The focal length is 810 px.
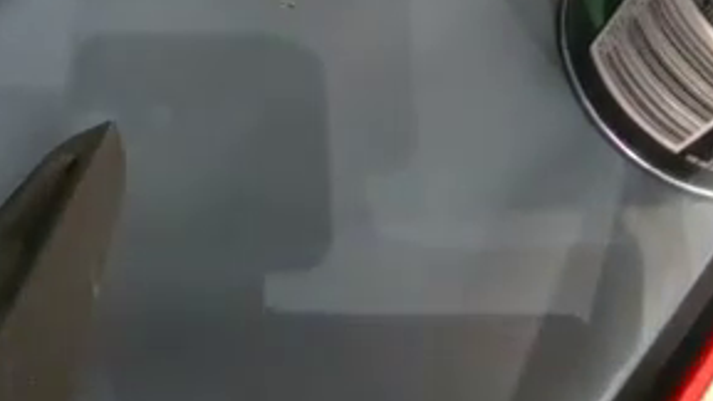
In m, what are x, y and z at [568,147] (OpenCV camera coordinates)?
(0.040, -0.010, 0.151)

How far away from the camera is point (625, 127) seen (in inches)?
5.76

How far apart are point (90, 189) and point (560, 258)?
0.267ft

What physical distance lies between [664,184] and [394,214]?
0.051 meters

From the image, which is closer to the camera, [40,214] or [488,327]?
[40,214]

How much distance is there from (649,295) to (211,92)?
89 millimetres

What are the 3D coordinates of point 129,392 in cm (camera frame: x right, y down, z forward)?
(-3.8, 3.3, 13.9)

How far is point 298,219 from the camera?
0.147m

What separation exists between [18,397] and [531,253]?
8.9 centimetres

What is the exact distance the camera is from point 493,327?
14.2 centimetres

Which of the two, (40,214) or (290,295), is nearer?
(40,214)

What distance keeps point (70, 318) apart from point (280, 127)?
0.060 m

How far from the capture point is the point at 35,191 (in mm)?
104

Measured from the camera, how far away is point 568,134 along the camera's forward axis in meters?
0.152

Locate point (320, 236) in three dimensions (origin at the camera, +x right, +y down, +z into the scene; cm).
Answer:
(-0.6, 0.6, 14.6)

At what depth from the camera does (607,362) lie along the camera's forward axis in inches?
5.51

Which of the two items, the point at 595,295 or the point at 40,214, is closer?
the point at 40,214

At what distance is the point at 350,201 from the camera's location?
0.486 ft

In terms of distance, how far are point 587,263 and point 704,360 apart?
2.6 centimetres

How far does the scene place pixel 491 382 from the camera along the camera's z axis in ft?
0.456

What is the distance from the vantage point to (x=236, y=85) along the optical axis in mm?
155
